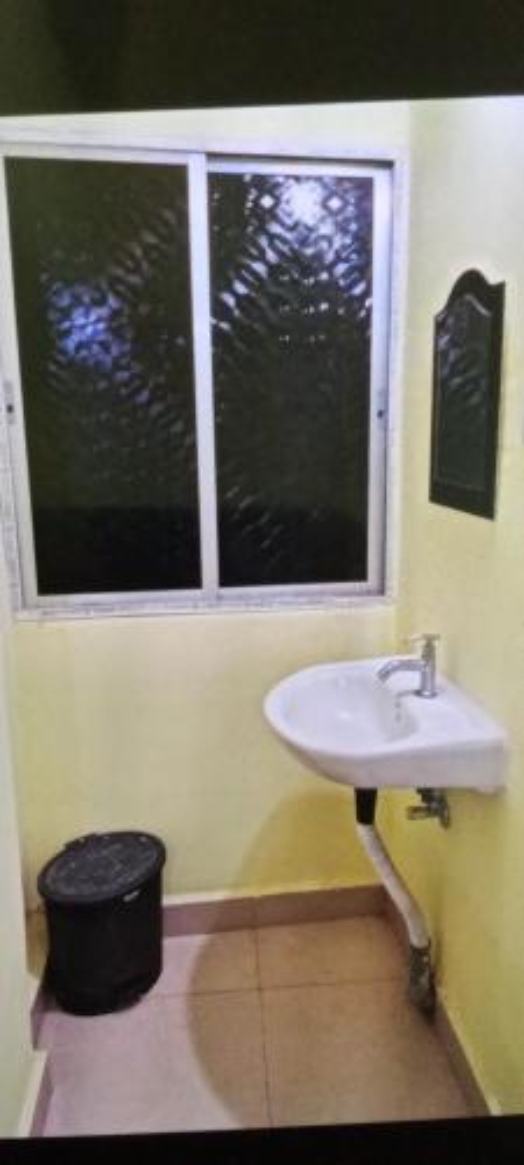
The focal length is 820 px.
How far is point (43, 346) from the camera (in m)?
1.565
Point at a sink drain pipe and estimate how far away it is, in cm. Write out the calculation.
Pixel: (401, 900)
Endpoints: (359, 791), (434, 1010)
Apparent span = √((434 − 359)² + (1010 − 791)²) = 231 px
Real span ≈ 42.7 cm
Depth = focal length × real span / apparent span = 820 × 42.7 / 231 = 151.6 cm
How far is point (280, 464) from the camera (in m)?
1.676
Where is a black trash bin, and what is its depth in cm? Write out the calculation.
Pixel: (103, 921)
Endpoints: (91, 1014), (112, 832)
Apparent span = √((112 − 91)² + (1014 − 832)²) = 183 px
Real span ≈ 34.5 cm
Depth = focal length × real span / apparent span = 820 × 34.5 / 183 = 154.6 cm
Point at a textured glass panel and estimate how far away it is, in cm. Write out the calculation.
Pixel: (289, 373)
Endpoints: (289, 178), (294, 579)
Apparent span = √((294 − 289)² + (579 − 178)²) = 401 px
Real span ≈ 80.7 cm
Depth = focal length × real span / apparent span = 820 × 80.7 / 401 = 165.0 cm
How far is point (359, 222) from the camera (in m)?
1.615
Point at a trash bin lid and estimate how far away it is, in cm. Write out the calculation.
Pixel: (101, 867)
Endpoints: (38, 886), (164, 846)
Apparent span = √((164 − 38)² + (886 − 846)²) = 132 px
Real span ≈ 25.5 cm
Depth = focal length × real span / apparent span = 820 × 25.5 / 132 = 158.4 cm
